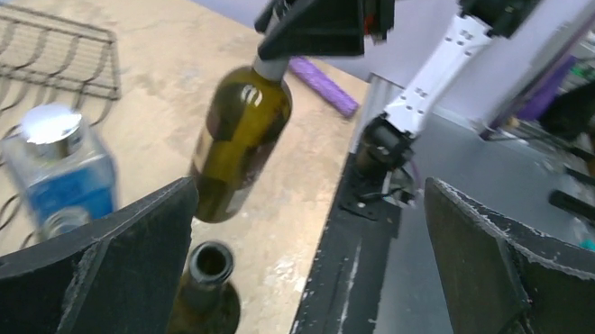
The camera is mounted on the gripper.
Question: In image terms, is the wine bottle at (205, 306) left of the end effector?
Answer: Yes

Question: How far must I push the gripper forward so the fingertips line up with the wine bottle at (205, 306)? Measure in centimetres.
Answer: 0.6

